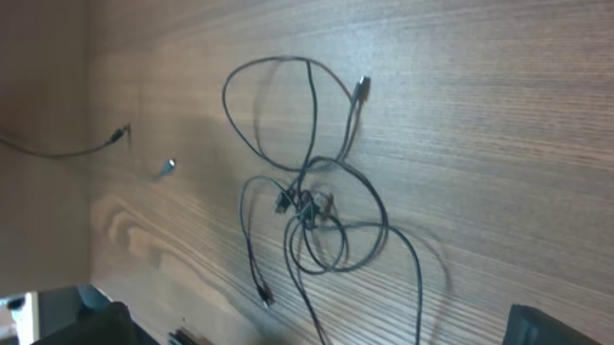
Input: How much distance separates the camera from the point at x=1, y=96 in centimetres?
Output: 77.2 cm.
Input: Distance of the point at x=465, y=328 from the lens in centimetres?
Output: 32.2 cm.
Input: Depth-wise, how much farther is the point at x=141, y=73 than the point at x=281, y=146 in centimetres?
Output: 22.9 cm.
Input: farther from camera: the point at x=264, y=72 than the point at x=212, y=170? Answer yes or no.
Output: No.
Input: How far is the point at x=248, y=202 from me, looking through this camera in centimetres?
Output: 50.9 cm.
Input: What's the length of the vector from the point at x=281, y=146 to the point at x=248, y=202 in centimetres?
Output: 9.5 cm.
